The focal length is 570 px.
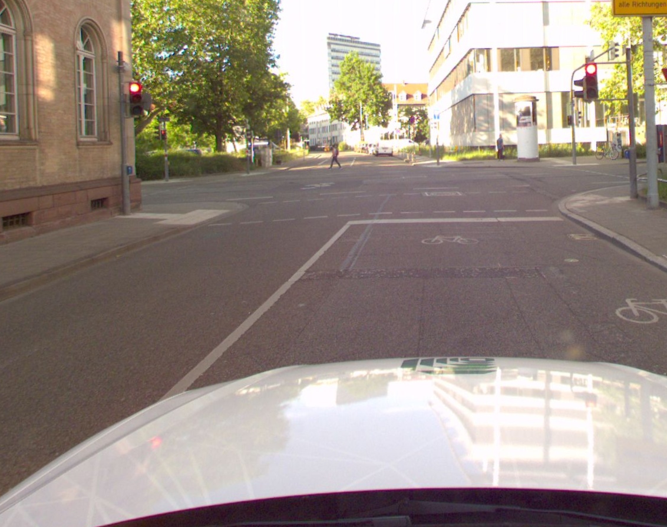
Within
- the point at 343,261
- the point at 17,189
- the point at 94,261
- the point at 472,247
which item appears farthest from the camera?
the point at 17,189

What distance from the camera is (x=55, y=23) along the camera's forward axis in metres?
12.2

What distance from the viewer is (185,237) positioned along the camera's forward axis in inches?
465

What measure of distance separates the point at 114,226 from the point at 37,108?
269 cm

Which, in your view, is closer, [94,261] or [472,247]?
[472,247]

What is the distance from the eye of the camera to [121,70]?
1457 centimetres

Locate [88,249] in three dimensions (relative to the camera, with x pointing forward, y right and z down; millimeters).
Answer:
(10239, -3781, -326)

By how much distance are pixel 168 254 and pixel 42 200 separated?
12.4 feet

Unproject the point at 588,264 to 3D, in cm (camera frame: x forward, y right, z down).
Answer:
(685, 321, 6)

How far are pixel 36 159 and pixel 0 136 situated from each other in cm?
84

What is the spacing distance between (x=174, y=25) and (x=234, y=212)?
1725 centimetres

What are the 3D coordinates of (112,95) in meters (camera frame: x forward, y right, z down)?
(14.88, -5.33, -4.17)

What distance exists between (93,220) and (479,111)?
36.4 meters

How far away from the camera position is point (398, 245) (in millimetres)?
8709

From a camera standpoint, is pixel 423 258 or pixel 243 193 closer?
pixel 423 258

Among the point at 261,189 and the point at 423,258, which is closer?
the point at 423,258

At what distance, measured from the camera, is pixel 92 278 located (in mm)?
8551

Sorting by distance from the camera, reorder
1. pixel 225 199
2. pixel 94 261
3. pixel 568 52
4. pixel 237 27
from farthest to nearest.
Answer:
pixel 568 52, pixel 237 27, pixel 225 199, pixel 94 261

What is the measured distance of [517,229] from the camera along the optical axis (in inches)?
385

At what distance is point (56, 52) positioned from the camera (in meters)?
12.4

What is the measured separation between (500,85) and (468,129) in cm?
597

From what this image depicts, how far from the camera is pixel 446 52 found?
201 feet

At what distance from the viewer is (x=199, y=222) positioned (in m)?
13.9
